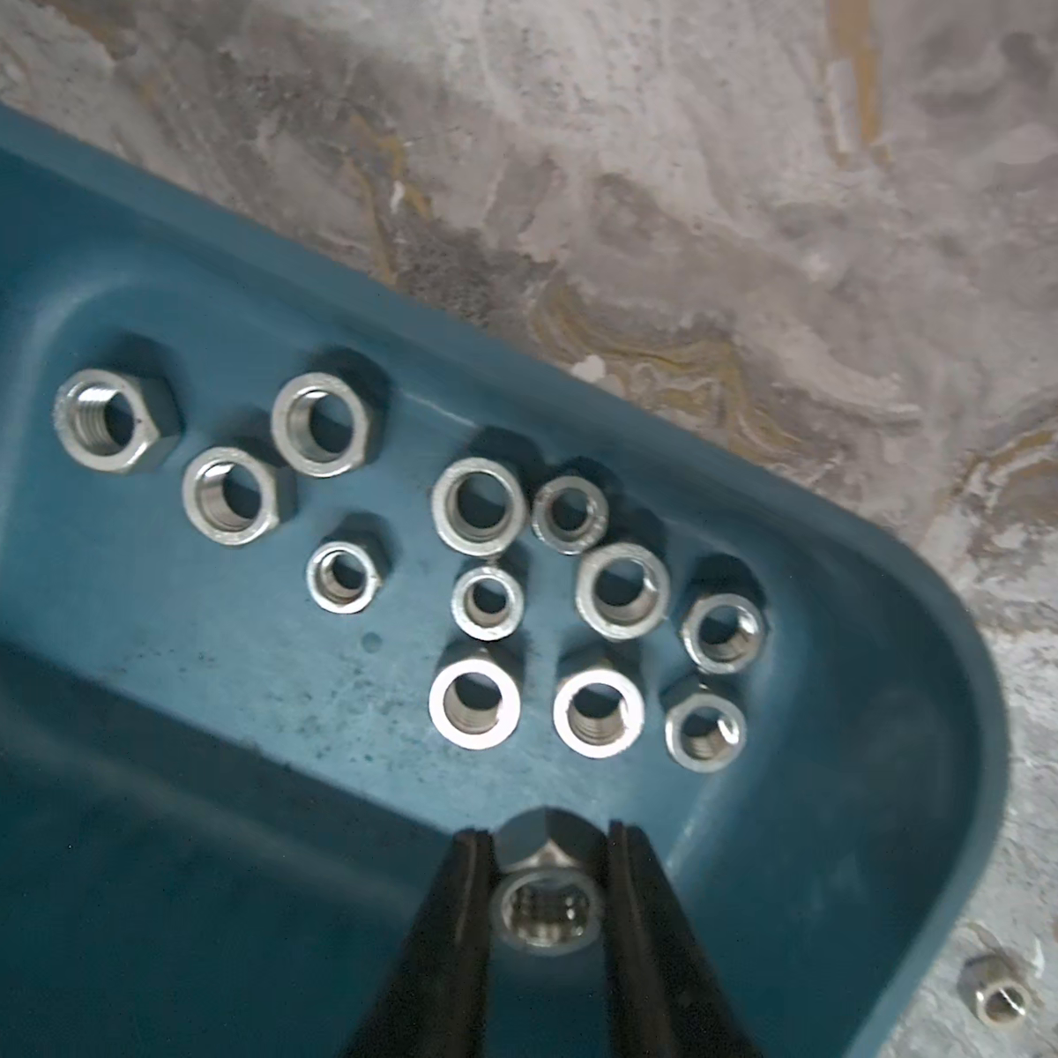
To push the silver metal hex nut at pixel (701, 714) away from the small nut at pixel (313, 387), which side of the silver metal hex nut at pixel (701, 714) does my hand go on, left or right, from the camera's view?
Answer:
left
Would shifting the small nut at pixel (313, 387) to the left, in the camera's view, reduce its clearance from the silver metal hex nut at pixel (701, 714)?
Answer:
no
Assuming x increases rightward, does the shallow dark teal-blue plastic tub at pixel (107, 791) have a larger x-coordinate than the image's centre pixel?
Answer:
no
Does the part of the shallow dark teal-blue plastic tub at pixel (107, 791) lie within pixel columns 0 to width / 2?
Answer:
yes
